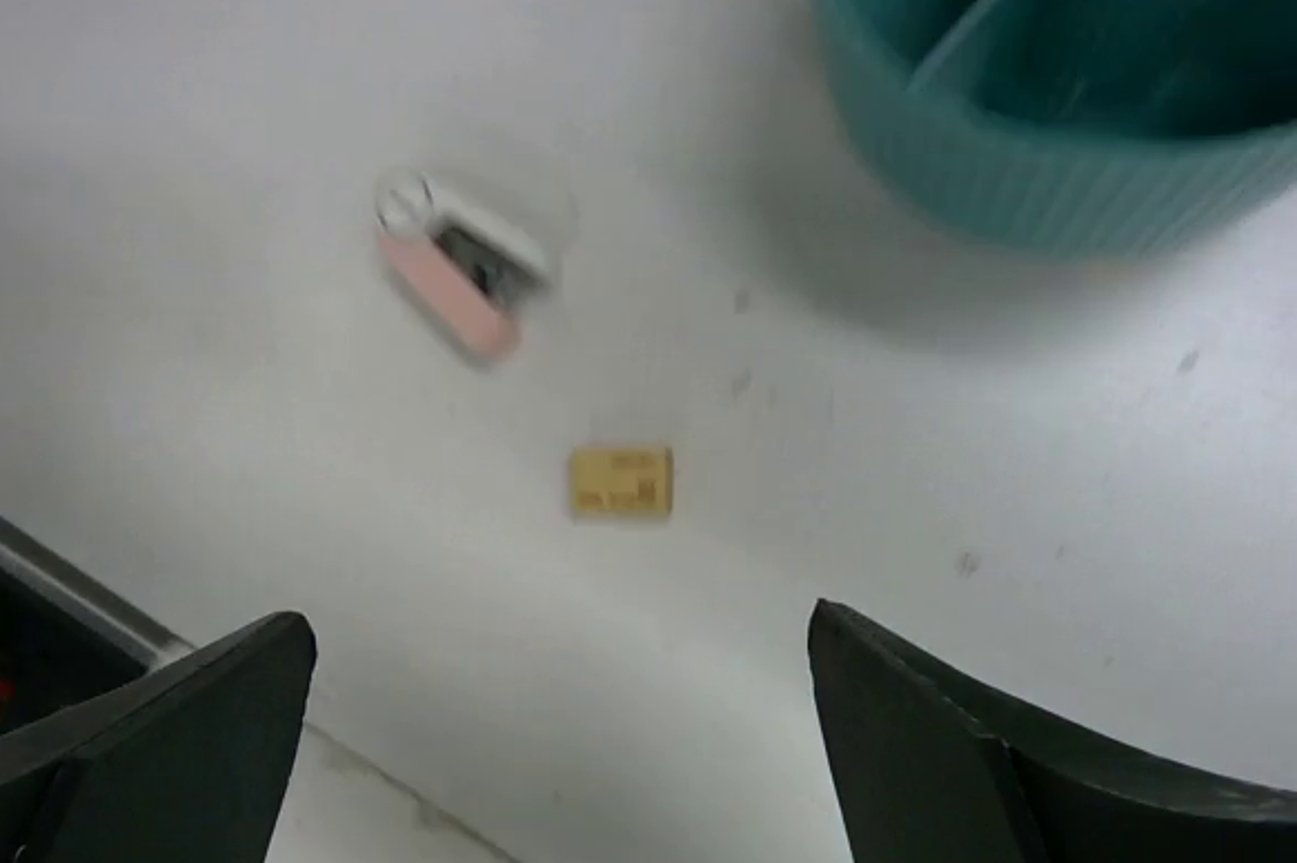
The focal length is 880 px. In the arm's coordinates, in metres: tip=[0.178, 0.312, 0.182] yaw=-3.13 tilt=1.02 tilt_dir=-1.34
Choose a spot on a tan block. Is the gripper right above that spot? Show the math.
Tan block: pixel (621, 481)
Going straight down, the gripper lands at: (725, 621)
Offset right in the image: about -0.030 m
Offset up in the image: about 0.046 m
Image right, in the arm's axes = (cos(yaw), sin(yaw)) = (cos(-3.13), sin(-3.13)) = (-1.000, -0.012)
Image up, in the arm's axes = (-sin(yaw), cos(yaw)) = (0.012, -1.000)
Move = offset right * image right + offset up * image up = -0.030 * (-1.000, -0.012) + 0.046 * (0.012, -1.000) = (0.031, -0.046) m
New position = tip + move = (0.178, 0.312) + (0.031, -0.046) = (0.209, 0.266) m
Length of the move = sqrt(0.031^2 + (-0.046)^2) = 0.055 m
Lined up (within 0.02 m)? 0.055 >= 0.02, so no
